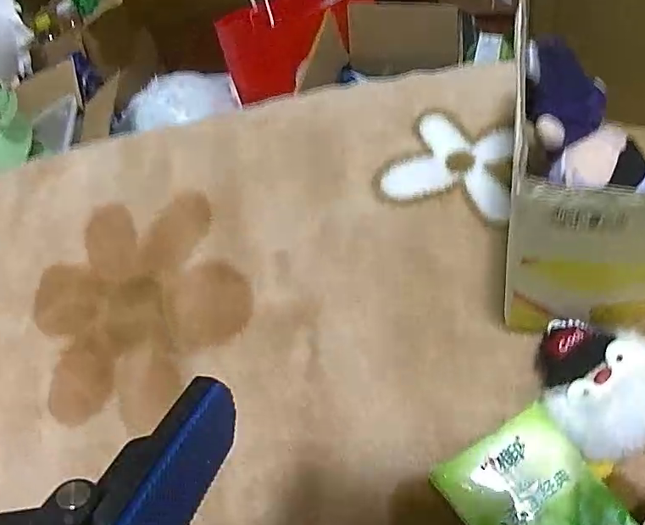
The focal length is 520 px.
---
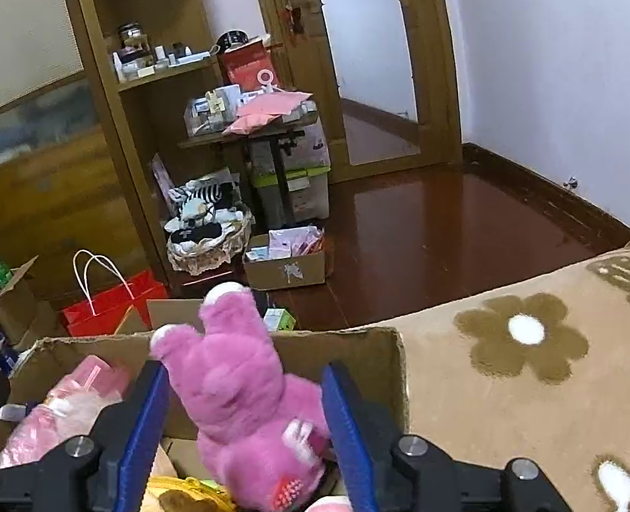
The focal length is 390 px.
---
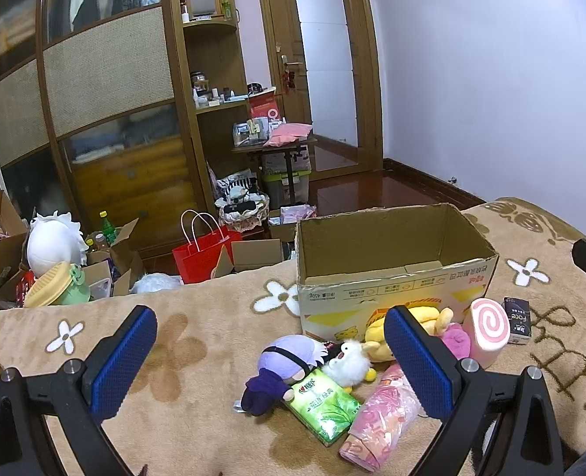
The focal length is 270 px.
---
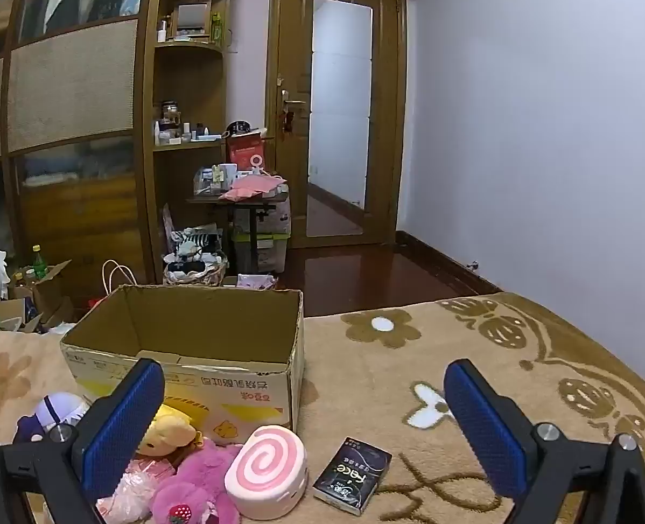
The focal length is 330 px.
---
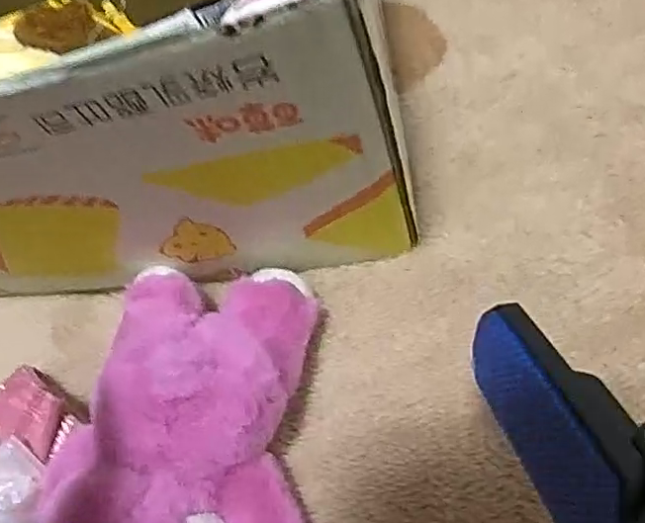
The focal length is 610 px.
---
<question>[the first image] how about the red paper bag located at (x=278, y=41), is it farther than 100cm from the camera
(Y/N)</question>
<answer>N.</answer>
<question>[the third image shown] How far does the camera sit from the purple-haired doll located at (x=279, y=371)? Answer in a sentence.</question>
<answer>It's roughly 24.6cm from the lens.</answer>
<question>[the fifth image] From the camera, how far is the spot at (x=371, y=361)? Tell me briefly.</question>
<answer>Somewhere near 17.8cm.</answer>
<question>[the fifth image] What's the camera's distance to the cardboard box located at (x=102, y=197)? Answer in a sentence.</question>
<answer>I'd say 15.1cm.</answer>
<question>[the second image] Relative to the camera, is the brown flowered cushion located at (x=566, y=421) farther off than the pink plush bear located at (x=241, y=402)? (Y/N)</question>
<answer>Y.</answer>
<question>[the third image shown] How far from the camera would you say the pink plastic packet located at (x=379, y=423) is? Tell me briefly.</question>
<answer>Roughly 19.3cm.</answer>
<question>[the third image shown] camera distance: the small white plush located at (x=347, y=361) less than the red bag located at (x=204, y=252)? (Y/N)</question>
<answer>Y.</answer>
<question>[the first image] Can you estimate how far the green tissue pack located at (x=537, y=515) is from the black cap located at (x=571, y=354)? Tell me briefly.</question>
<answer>approx 6.8cm</answer>
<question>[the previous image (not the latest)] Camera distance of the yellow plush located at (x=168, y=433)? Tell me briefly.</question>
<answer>Roughly 21.1cm from the viewpoint.</answer>
